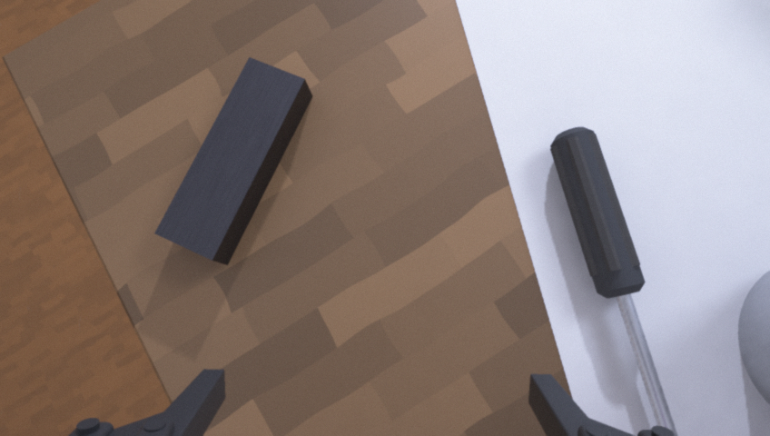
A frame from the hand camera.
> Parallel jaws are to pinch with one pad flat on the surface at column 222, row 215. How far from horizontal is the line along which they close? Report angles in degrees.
90
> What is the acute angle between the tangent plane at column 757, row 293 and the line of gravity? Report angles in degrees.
9
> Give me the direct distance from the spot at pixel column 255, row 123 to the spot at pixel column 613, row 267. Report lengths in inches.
6.3
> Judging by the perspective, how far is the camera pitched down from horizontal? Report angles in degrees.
77
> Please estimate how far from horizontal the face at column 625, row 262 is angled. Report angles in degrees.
7
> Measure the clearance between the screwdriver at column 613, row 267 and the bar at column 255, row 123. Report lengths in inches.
4.4
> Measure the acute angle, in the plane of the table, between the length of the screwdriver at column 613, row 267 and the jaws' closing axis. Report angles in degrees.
76
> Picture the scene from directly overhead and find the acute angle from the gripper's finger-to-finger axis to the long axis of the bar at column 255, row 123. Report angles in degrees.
67
